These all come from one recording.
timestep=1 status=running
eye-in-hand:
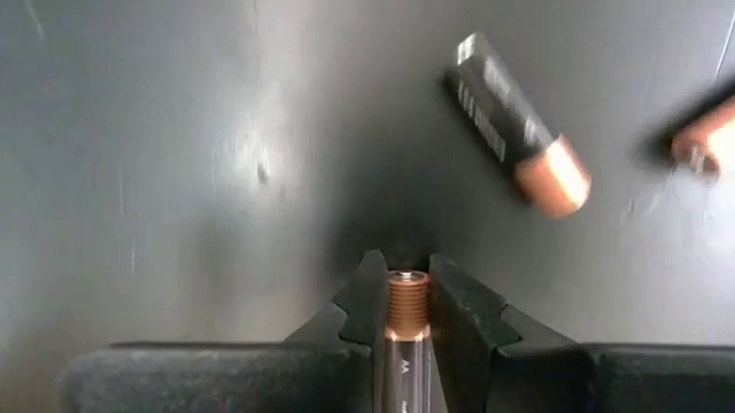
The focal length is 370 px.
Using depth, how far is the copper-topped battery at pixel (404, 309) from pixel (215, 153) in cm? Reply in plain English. distance from the copper-topped battery at pixel (404, 309) to pixel (215, 153) is roughly 7.1 cm
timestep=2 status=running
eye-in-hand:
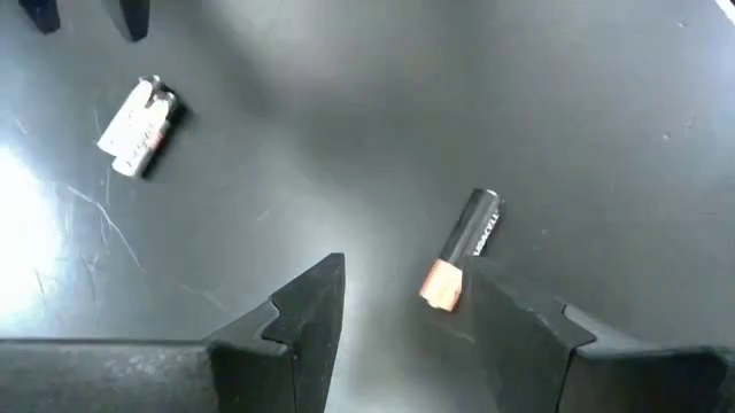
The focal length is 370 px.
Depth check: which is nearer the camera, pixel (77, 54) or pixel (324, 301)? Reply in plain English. Between pixel (77, 54) and pixel (324, 301), the one that comes first in depth is pixel (324, 301).
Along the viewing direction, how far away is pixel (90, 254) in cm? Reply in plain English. Pixel (90, 254) is at a depth of 20.9 cm.
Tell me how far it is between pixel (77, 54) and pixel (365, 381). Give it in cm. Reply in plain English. Taking depth into account, pixel (77, 54) and pixel (365, 381) are 28.8 cm apart.
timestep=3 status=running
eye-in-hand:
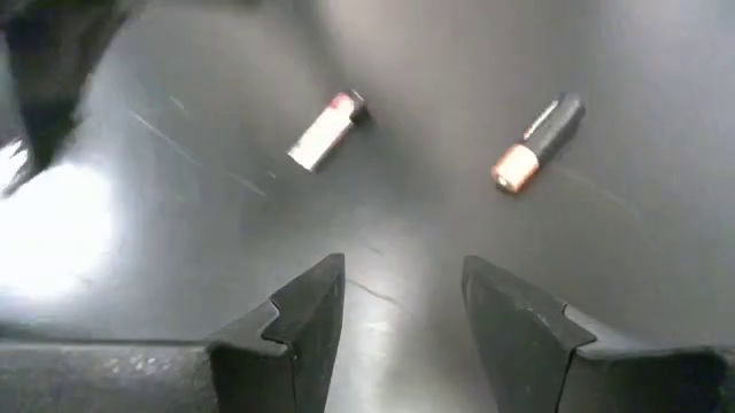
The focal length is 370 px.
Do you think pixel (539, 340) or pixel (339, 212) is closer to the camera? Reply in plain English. Of pixel (339, 212) and pixel (539, 340), the one nearer the lens is pixel (539, 340).
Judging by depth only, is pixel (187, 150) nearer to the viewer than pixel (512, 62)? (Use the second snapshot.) no
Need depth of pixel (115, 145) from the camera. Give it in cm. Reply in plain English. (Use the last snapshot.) Along the camera's viewing axis, pixel (115, 145) is 27.7 cm out.
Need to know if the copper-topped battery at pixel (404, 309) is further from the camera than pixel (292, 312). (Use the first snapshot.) no
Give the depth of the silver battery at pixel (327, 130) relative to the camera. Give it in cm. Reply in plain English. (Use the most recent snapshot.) From the lens, the silver battery at pixel (327, 130) is about 20.7 cm away.
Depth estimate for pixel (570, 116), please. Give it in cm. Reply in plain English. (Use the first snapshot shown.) The scene depth at pixel (570, 116) is 11.0 cm.
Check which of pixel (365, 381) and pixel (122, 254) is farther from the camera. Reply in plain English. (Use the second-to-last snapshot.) Comparing pixel (122, 254) and pixel (365, 381), the more distant object is pixel (122, 254).
